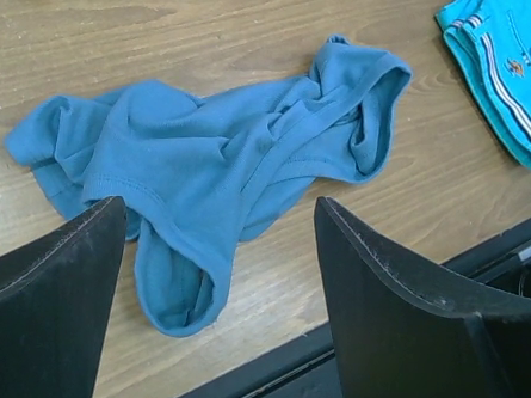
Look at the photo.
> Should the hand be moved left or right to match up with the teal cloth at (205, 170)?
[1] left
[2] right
1
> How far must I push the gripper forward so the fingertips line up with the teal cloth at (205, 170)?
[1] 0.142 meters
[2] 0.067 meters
1
